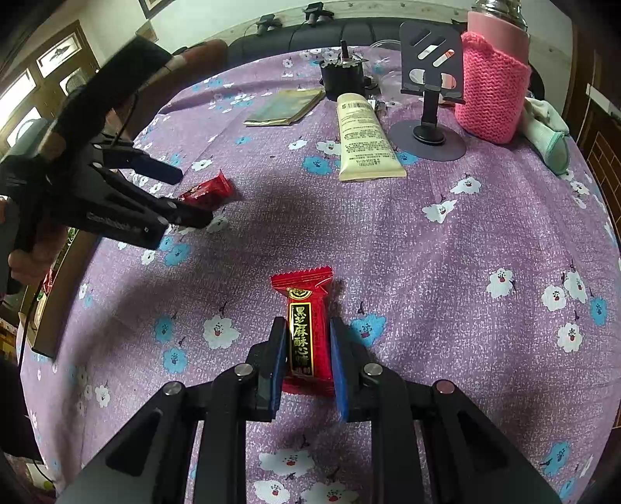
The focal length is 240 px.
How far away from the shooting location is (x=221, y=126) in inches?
11.93

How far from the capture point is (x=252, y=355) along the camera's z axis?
8.8 cm

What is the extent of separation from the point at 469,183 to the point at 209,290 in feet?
0.68

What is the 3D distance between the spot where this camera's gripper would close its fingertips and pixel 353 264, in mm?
46

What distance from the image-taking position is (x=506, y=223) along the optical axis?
0.403ft

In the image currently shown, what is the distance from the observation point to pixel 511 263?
4.30 inches

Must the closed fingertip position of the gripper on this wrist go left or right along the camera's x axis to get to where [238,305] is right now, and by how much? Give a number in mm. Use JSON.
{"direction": "left", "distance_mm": 45}

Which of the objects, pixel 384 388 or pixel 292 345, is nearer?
pixel 384 388

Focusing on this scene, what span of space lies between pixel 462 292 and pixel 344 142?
0.15 metres

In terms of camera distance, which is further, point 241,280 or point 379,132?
point 379,132

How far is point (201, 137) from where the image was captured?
0.30m

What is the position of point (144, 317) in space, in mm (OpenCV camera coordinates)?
(-132, 45, 158)

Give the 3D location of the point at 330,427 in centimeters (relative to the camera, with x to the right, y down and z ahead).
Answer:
(1.1, 8.2, 9.8)

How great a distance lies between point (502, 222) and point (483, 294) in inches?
2.38

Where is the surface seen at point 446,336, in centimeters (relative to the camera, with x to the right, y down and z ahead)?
(7.2, 3.9, 10.5)

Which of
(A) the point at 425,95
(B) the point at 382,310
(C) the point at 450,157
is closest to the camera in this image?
(B) the point at 382,310

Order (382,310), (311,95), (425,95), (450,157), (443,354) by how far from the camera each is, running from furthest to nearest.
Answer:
1. (311,95)
2. (450,157)
3. (425,95)
4. (382,310)
5. (443,354)

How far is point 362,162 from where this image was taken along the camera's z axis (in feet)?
0.57

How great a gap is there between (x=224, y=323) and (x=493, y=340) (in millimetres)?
159

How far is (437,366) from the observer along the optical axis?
0.324ft

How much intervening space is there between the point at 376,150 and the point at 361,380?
0.17 meters

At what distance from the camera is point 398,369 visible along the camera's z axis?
10.4 centimetres

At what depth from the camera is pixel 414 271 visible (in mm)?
128

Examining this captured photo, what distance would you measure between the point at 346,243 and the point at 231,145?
0.20 metres

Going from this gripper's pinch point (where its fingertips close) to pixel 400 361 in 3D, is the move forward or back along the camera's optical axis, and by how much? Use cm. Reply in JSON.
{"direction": "back", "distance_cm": 2.3}

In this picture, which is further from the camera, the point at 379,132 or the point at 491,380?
the point at 379,132

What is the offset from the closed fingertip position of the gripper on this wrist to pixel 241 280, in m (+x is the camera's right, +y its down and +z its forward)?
(-0.045, -0.024, 0.026)
